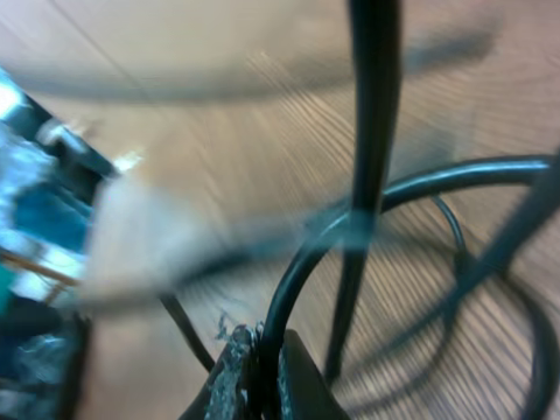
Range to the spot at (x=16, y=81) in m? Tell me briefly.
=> The depth of the spot at (x=16, y=81) is 0.644 m.
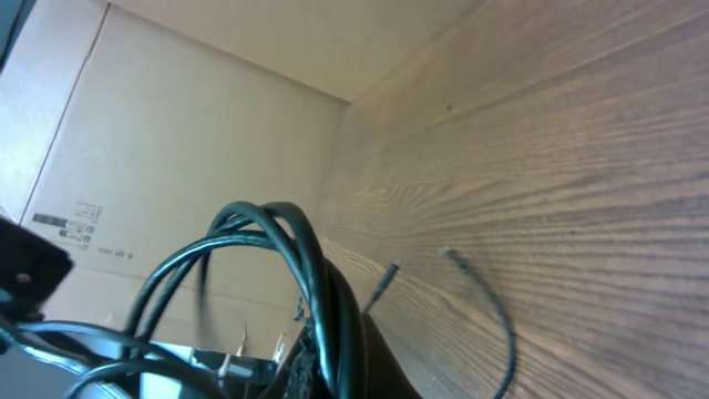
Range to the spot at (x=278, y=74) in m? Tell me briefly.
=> The depth of the spot at (x=278, y=74) is 1.019 m.
